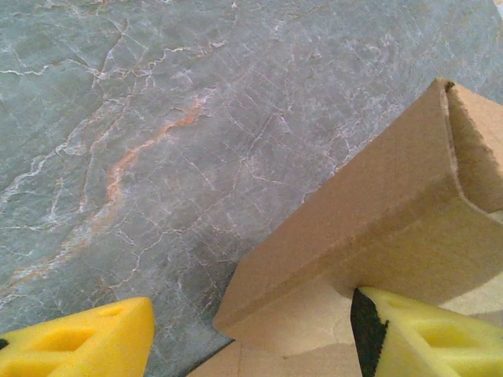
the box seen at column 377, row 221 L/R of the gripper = right
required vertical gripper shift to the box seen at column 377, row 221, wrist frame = up 31 millimetres
